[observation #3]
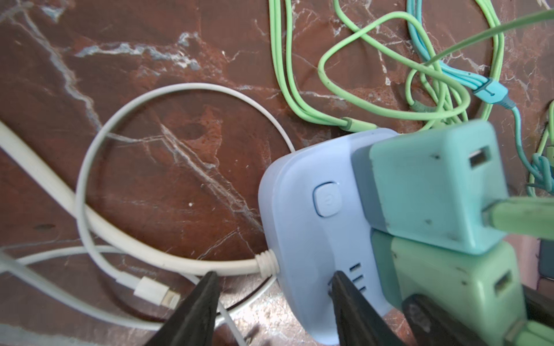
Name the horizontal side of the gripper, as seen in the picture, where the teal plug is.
right
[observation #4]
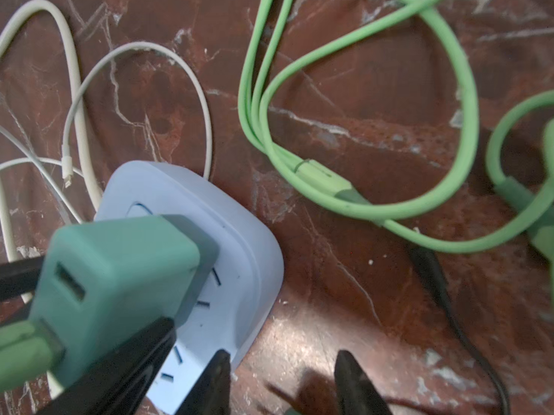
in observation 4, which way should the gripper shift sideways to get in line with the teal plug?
left
